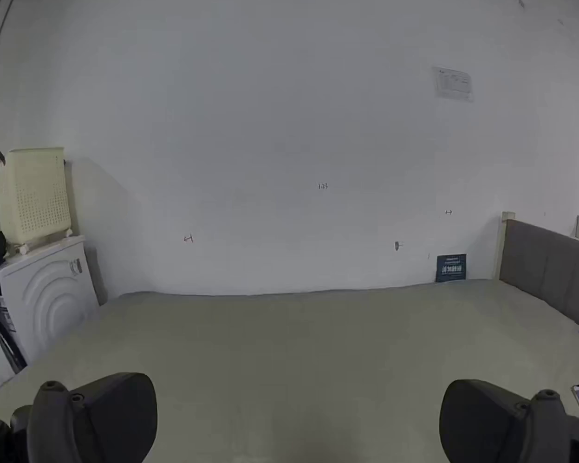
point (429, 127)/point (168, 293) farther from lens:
point (168, 293)
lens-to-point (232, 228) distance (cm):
117.6
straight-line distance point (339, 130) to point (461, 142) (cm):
59.3
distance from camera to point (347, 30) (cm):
97.5
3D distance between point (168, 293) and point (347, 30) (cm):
154.4
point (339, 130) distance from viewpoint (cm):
107.2
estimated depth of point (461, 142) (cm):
103.6
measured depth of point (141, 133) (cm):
111.6
